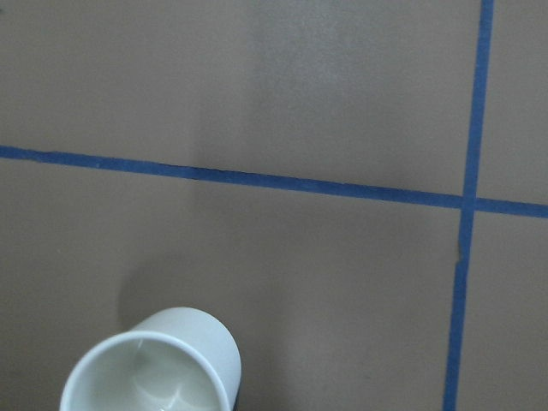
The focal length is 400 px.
Depth estimate for the spot at pixel (317,91), please.
Options: 30.9 cm | 195.6 cm | 105.7 cm | 57.1 cm
=> 30.9 cm
is the camera less than 20 cm away from the spot at pixel (62,57)
Options: No | Yes
=> No
distance from camera to the spot at pixel (185,112)?
Options: 47.5 cm | 31.2 cm | 72.4 cm | 20.4 cm
=> 31.2 cm
How far away from the viewer does the spot at pixel (336,391) sit?
Options: 30.1 cm | 17.4 cm
=> 30.1 cm
From the camera's point of view, is the spot at pixel (291,313) more than 20 cm away?
Options: No | Yes
=> Yes
The spot at pixel (138,160) — depth?
Options: 47.0 cm | 31.1 cm
=> 31.1 cm
I'd like the distance from the camera to the spot at pixel (455,170).
Options: 131.3 cm | 30.3 cm | 63.1 cm
=> 30.3 cm
